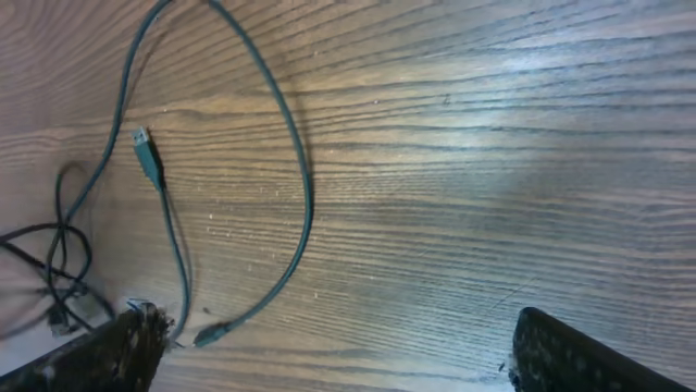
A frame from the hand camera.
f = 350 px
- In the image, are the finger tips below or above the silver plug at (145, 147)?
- The finger tips appear below the silver plug at (145, 147) in the image.
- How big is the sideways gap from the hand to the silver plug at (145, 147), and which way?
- Something like 15.6 centimeters left.
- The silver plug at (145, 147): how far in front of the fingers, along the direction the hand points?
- Approximately 18.9 centimeters.
